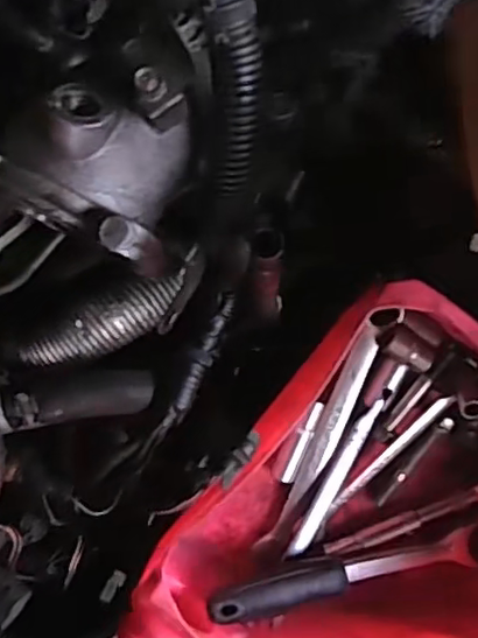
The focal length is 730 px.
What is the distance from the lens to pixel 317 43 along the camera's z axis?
1.086ft

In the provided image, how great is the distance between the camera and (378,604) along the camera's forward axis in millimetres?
482

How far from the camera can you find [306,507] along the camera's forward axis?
1.557 ft

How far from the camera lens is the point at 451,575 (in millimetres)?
488

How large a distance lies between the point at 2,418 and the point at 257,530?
0.19m

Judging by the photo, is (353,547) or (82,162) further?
(353,547)

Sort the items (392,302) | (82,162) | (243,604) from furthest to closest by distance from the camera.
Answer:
(243,604) → (392,302) → (82,162)

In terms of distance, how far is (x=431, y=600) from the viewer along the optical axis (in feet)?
1.58

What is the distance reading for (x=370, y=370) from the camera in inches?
18.46

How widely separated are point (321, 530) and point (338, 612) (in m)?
0.06

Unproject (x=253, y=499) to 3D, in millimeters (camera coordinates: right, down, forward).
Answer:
(10, 121, 486)

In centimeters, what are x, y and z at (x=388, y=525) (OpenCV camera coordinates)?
(9.6, 13.3, 46.9)

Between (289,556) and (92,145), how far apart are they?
12.45 inches

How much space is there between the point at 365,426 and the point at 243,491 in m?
0.09

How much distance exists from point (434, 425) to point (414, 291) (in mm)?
121

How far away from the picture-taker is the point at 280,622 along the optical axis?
470mm

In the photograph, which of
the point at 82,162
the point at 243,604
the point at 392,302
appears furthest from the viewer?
the point at 243,604

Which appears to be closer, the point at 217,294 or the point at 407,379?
the point at 217,294

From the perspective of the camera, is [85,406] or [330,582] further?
[330,582]

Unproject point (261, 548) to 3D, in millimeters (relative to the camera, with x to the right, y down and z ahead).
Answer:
(15, 153, 482)

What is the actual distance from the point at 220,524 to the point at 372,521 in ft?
0.33

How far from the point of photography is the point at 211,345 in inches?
16.42

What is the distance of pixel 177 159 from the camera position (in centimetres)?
28.9
